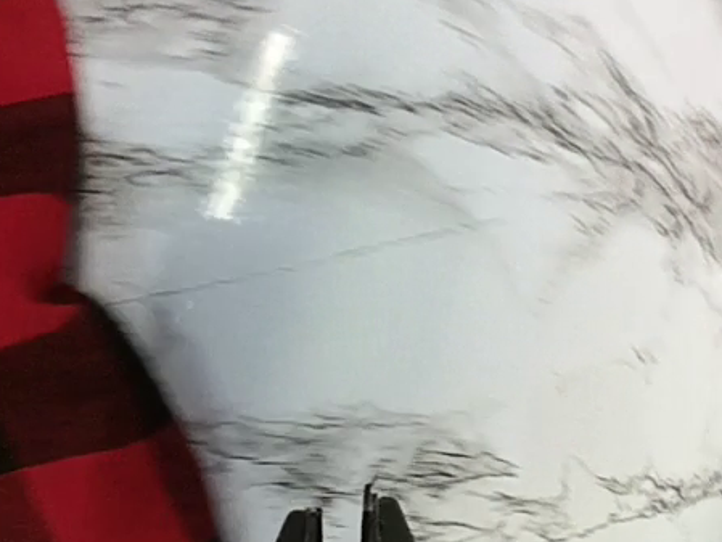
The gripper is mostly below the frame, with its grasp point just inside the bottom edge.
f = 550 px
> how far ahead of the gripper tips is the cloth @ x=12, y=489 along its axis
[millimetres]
24 millimetres.
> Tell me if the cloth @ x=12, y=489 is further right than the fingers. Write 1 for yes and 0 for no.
0
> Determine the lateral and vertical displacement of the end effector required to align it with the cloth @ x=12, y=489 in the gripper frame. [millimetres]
Left 86 millimetres, then down 26 millimetres.
